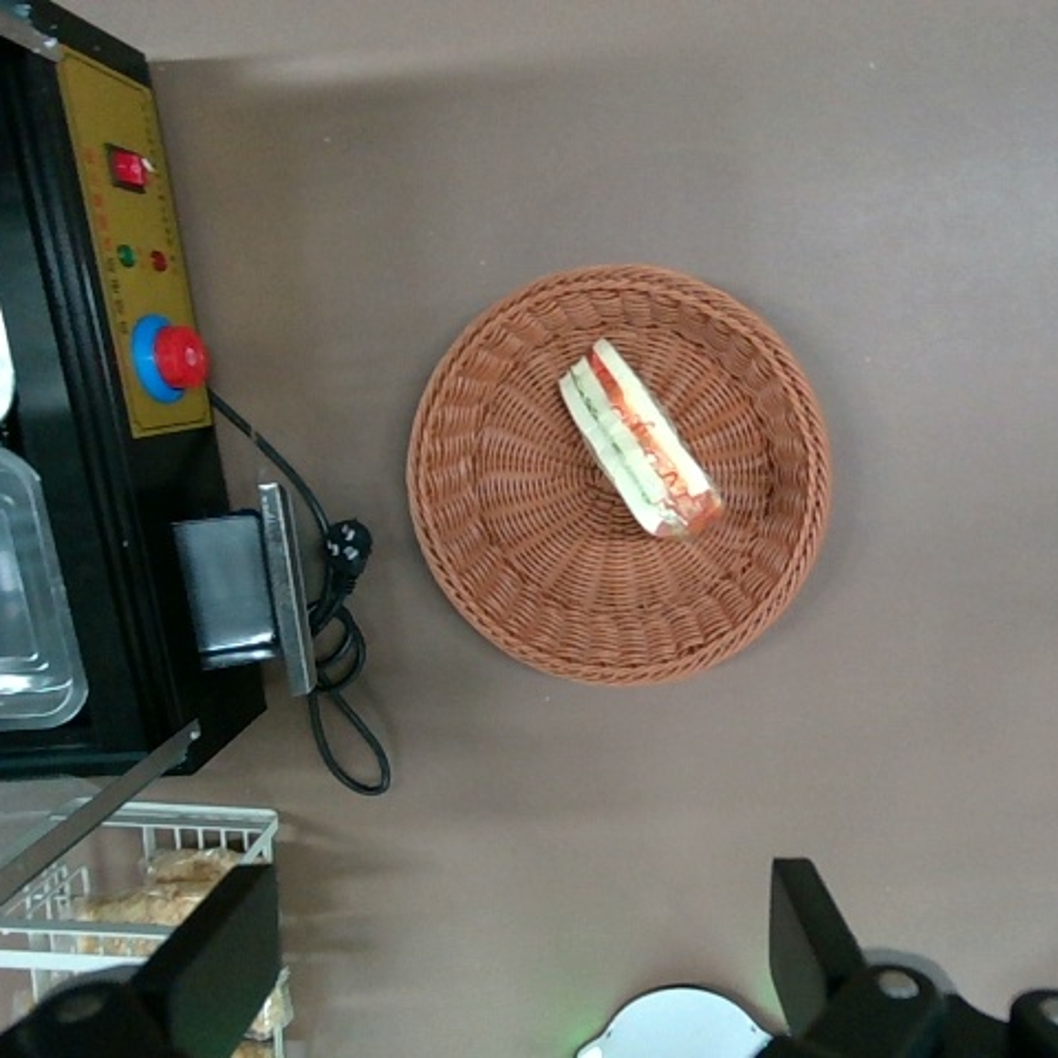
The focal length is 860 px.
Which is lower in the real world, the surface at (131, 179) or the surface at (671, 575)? surface at (671, 575)
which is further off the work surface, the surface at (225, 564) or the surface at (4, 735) surface at (4, 735)
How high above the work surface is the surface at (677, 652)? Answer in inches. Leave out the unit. 1.8
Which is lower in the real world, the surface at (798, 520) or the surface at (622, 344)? surface at (622, 344)
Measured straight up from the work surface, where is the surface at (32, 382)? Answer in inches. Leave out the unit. 6.3
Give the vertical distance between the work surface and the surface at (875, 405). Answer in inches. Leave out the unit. 0.0
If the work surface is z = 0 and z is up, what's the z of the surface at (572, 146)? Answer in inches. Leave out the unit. 0.0
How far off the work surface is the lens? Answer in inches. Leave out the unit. 25.1
